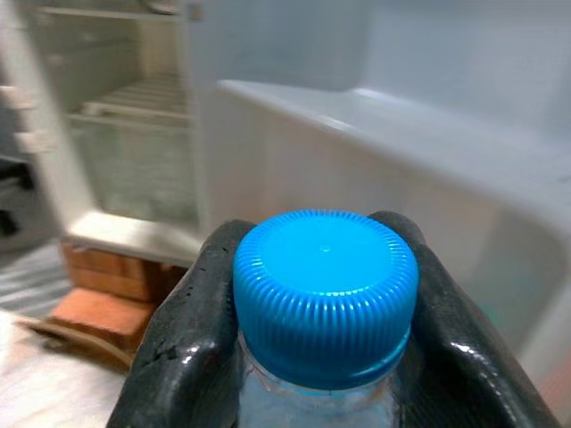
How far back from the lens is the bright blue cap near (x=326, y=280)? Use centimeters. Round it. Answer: 6 cm
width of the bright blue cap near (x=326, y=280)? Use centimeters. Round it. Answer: 3 cm
